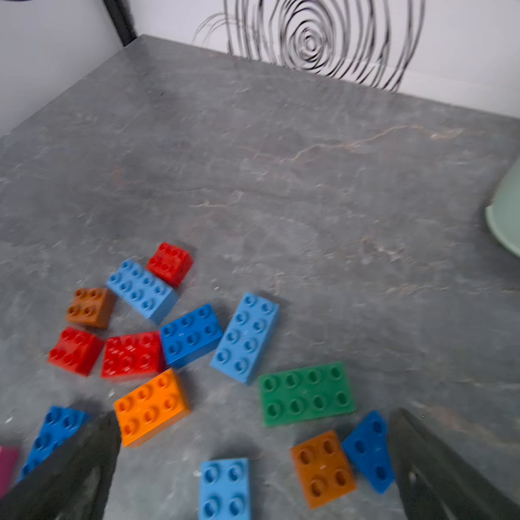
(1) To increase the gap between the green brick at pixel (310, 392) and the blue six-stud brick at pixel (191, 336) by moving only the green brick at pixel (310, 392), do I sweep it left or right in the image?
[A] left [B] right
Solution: B
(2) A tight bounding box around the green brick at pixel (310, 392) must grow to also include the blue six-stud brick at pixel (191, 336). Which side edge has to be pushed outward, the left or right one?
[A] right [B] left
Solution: B
